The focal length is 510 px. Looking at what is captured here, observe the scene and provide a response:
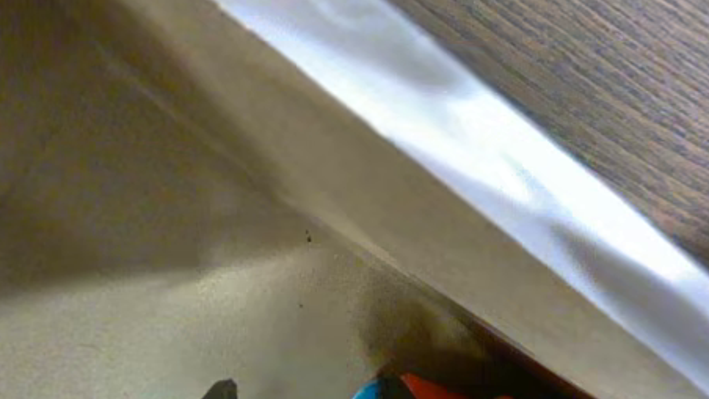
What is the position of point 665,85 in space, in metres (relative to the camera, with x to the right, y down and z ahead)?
(0.089, -0.032, 0.159)

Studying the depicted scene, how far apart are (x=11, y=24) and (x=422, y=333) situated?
0.428 feet

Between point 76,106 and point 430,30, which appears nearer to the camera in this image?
point 76,106

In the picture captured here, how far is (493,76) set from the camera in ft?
0.476

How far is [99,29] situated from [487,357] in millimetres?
132

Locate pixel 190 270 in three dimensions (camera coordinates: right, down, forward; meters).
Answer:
(-0.042, 0.018, 0.125)

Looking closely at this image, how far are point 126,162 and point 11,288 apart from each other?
0.134 feet

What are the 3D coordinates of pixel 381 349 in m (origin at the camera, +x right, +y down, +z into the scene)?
(0.007, 0.041, 0.140)

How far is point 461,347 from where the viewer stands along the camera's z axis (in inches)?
5.63

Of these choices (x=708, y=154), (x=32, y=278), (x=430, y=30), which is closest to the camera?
(x=32, y=278)

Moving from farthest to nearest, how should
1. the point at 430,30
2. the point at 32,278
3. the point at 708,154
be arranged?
the point at 708,154 → the point at 430,30 → the point at 32,278

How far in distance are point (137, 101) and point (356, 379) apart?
0.093m

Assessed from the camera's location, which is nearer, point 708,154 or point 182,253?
point 182,253

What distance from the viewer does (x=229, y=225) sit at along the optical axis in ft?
0.420

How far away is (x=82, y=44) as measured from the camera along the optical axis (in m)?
0.118

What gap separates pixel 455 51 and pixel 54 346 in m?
0.128

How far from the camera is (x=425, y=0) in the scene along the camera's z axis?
0.140 metres

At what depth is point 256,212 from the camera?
0.429 ft

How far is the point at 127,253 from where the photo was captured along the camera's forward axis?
120 mm

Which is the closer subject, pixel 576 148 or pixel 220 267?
pixel 220 267

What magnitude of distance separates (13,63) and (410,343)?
123mm

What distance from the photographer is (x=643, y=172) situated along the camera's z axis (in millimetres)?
157

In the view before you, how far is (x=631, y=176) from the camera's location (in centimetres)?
15.6
